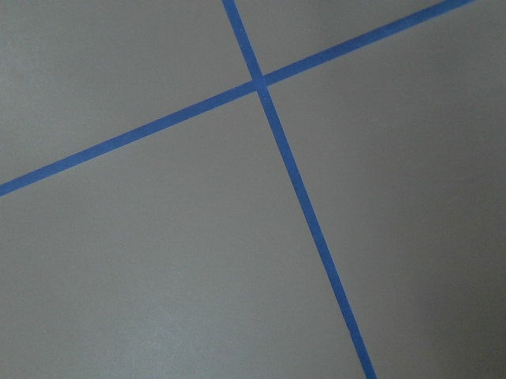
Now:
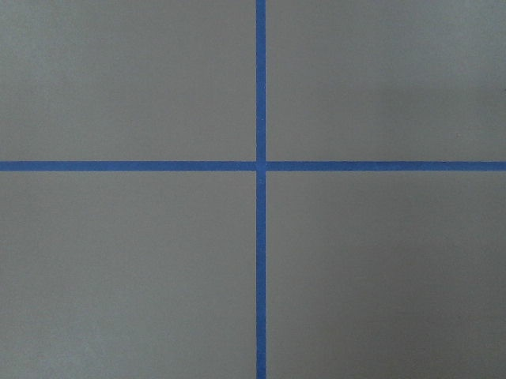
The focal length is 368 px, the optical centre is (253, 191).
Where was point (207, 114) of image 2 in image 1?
[180, 50]
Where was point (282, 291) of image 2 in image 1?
[332, 206]
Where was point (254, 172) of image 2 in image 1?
[255, 93]
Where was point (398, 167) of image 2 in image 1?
[412, 22]
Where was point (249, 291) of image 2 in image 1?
[297, 219]
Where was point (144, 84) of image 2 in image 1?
[100, 45]
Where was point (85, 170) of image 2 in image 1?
[83, 161]
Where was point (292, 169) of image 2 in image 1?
[295, 72]
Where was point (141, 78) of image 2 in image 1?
[95, 39]
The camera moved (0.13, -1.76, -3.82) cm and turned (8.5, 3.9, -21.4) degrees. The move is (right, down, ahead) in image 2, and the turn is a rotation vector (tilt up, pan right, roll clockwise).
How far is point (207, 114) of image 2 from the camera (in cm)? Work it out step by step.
In image 1: (180, 50)
Lens distortion: small
With the camera's turn undone = (180, 50) rotated by (-8.5, -3.9, 21.4) degrees = (203, 87)
Shift in y = 87 - 114 = -27 px
Pixels from centre = 87 - 191 = -104 px
Depth = (focal length * move down - pixels from centre * move ahead) / shift = (368 * (-1.76) - (-104) * (-3.82)) / (-27) = (-647.68 - 397.28) / (-27) = -1044.96 / (-27) = 38.7 cm
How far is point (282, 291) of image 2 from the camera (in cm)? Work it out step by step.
In image 1: (332, 206)
Lens distortion: small
With the camera's turn undone = (332, 206) rotated by (-8.5, -3.9, 21.4) degrees = (287, 283)
Shift in y = 283 - 291 = -8 px, too small to triangulate
Depth by eye ≈ 38.0 cm
